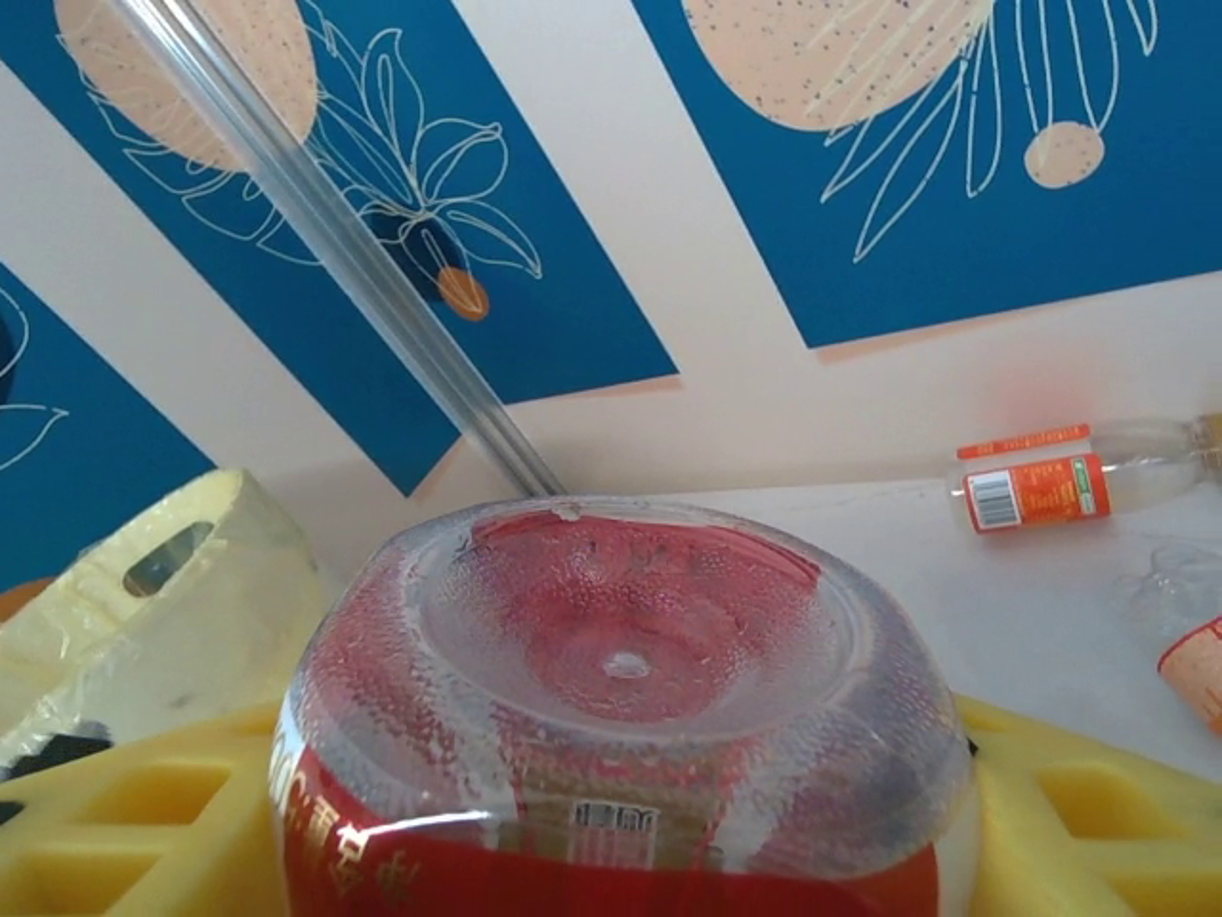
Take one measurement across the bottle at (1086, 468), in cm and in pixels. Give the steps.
Physical size ≈ 5.6 cm
Endpoints: (1081, 424), (1092, 517)
Apparent size = sqrt((1092 - 1081)^2 + (517 - 424)^2) = 94 px
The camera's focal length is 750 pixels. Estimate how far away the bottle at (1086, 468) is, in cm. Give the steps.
Distance from the camera = focal length * physical size / apparent size = 750 * 5.6 / 94 = 44.7 cm
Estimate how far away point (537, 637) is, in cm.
7.7
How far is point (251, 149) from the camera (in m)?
0.668
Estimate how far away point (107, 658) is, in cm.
33.5
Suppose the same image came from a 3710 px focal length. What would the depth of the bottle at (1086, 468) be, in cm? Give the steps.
Distance from the camera = focal length * physical size / apparent size = 3710 * 5.6 / 94 = 221.0 cm
